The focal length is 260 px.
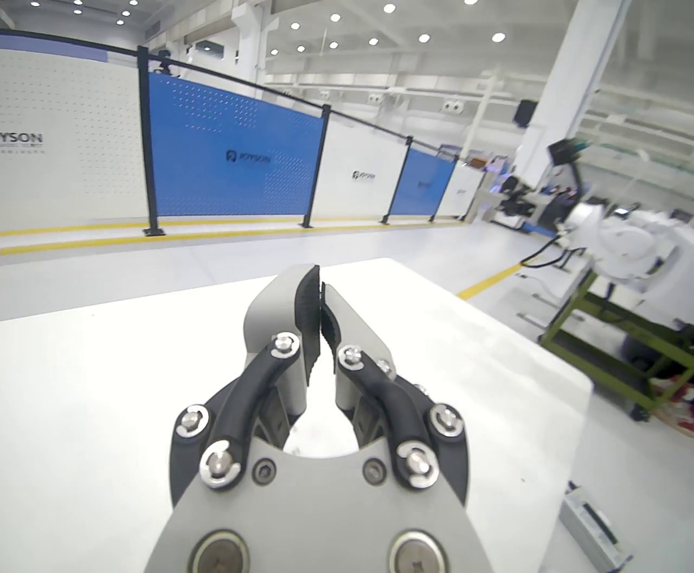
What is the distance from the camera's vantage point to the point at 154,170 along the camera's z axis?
173.0 centimetres

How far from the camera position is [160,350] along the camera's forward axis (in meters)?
0.35

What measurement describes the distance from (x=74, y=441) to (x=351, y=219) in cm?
343.8

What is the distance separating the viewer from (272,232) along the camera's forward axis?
237.4 cm

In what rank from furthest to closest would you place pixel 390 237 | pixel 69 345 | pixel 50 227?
pixel 390 237 > pixel 50 227 > pixel 69 345

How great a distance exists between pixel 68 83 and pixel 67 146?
0.34m

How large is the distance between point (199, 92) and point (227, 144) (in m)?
0.37

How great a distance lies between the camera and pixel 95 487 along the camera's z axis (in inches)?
8.13

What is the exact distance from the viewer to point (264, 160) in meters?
2.19

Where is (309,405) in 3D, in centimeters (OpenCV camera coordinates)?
(-2.4, 14.7, 32.7)

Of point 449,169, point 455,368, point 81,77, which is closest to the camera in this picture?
point 455,368

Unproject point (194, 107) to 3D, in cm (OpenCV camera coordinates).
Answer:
(-90.6, -123.3, 168.9)

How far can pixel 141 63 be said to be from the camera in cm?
139.8

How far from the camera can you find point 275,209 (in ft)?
8.23

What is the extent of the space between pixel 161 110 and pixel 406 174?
9.656ft

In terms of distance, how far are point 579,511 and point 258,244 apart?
7.402 feet

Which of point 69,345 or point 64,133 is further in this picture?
point 64,133

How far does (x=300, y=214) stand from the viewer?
2.74 m

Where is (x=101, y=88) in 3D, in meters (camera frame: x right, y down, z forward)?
(-1.290, -1.144, 1.337)

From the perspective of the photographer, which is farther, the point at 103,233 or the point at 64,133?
the point at 103,233

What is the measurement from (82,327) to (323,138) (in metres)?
2.59

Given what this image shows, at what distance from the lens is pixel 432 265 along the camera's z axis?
8.818 ft

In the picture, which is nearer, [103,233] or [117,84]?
[117,84]
